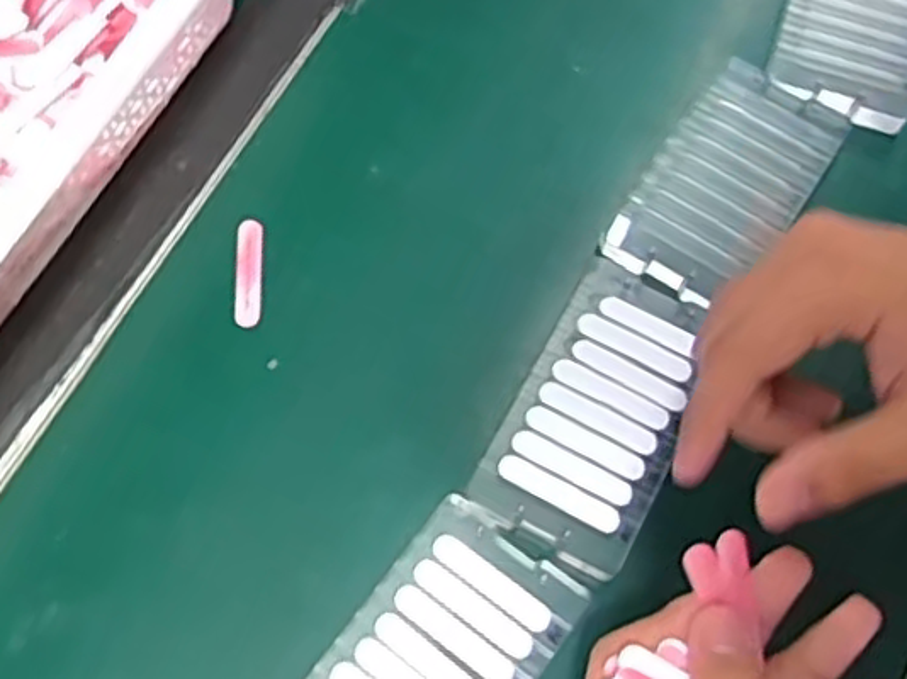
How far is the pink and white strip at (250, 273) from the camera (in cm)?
42.7
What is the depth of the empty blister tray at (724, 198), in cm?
44.5
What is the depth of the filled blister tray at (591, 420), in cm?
40.0
